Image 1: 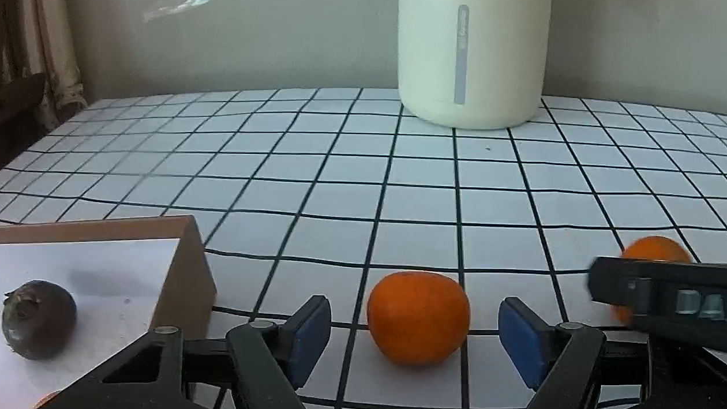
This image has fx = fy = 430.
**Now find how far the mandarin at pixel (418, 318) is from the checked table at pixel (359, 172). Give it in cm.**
17.1

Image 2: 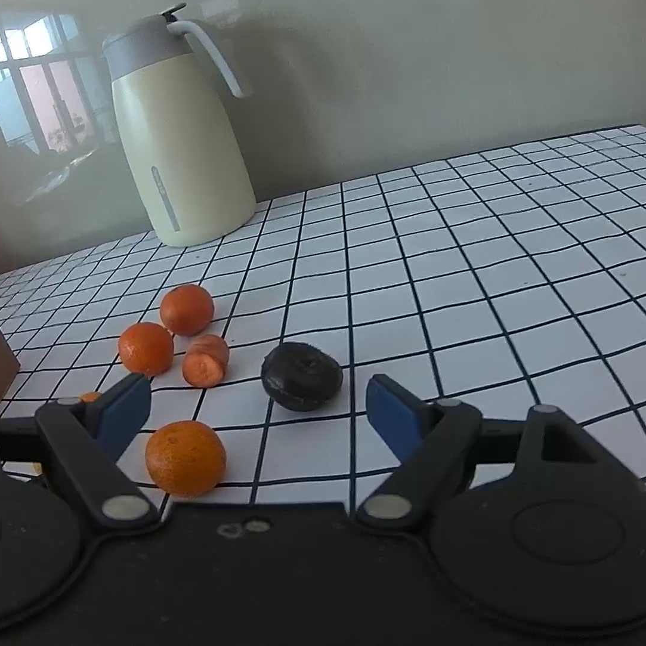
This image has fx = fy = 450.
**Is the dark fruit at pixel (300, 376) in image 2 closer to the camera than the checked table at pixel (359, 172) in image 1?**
Yep.

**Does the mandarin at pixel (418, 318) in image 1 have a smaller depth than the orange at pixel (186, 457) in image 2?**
Yep.

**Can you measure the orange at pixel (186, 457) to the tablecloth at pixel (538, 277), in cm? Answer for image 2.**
25.1

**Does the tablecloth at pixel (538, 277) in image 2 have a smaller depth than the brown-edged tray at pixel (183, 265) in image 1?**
Nope.

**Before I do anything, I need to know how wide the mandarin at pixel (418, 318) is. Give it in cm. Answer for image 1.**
3.7

